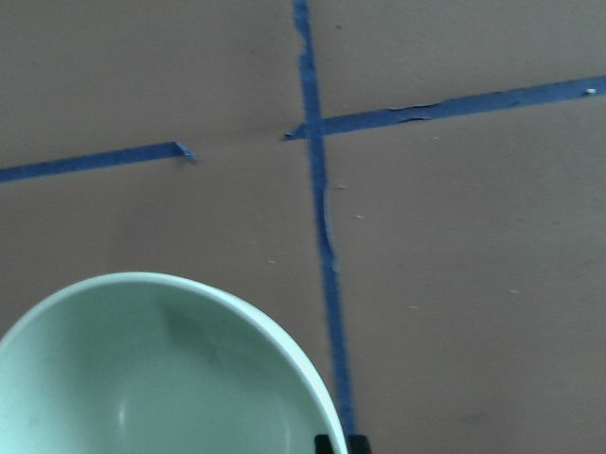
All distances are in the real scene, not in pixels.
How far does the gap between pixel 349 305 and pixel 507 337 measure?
87 millimetres

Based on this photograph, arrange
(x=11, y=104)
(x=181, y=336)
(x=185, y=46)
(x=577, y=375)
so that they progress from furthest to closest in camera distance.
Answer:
(x=11, y=104), (x=185, y=46), (x=577, y=375), (x=181, y=336)

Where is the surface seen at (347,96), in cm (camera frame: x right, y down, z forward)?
(2.5, -7.6, 25.9)

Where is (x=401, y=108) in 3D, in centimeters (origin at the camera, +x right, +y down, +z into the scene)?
(5.6, -6.8, 25.2)

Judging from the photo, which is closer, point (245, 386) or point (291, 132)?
point (245, 386)

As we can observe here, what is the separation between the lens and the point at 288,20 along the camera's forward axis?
26.7 cm

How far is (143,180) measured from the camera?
287 mm

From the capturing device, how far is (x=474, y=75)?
0.799 ft

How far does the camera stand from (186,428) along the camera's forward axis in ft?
0.644

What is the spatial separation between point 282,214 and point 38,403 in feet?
0.501

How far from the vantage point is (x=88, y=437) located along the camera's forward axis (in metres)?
0.192

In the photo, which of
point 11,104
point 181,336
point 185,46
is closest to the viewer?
point 181,336

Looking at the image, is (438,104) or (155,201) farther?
(155,201)

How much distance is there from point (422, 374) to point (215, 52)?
23.2 cm

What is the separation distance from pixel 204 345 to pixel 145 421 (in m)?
0.044

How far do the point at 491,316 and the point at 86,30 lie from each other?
1.036 feet

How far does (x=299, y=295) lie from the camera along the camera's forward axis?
264mm

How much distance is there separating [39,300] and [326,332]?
20.2 centimetres

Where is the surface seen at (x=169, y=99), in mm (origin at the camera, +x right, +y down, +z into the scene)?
(-87, -82, 283)

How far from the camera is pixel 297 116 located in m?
0.265

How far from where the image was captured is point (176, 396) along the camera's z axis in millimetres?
197

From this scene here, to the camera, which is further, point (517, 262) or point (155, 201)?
point (155, 201)

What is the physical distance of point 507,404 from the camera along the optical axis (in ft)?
0.780
